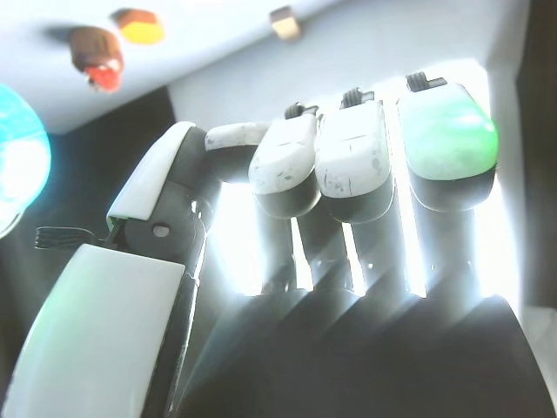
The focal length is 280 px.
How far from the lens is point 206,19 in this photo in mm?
385

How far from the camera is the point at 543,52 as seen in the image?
12.60 inches

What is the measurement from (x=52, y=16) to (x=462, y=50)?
52.2 centimetres

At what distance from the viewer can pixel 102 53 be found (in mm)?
362

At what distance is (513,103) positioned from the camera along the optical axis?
346 millimetres

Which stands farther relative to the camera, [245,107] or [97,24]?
[245,107]

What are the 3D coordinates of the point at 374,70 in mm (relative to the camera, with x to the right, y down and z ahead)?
(117, -211, 403)

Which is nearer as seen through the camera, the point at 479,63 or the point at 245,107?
the point at 479,63

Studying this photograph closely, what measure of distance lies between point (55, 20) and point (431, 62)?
1.619ft

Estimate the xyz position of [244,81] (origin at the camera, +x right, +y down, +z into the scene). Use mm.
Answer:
(-93, -236, 492)

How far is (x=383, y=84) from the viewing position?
1.320 ft

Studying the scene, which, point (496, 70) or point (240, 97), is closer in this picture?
point (496, 70)

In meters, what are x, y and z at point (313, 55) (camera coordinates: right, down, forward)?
(0.028, -0.250, 0.433)

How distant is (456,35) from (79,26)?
1.640ft

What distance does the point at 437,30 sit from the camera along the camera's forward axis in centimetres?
36.0

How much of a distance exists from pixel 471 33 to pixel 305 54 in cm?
23.4

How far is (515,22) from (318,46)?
0.854 feet

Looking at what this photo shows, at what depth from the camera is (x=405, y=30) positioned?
0.374 meters

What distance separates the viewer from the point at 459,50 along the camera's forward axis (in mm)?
356

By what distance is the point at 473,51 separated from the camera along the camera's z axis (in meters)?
0.350

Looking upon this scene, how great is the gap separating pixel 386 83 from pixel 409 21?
0.275 feet
